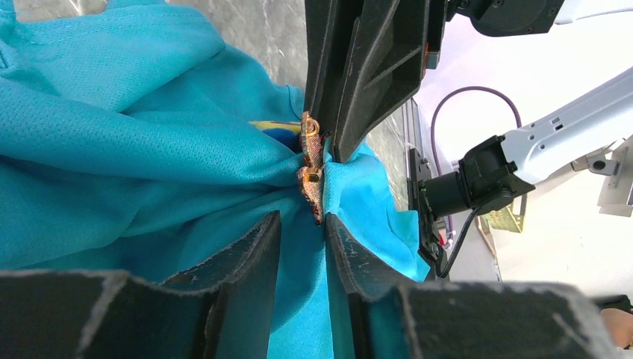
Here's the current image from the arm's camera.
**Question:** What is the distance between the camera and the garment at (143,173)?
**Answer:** approx. 12.2 cm

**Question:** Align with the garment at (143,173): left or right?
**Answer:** left

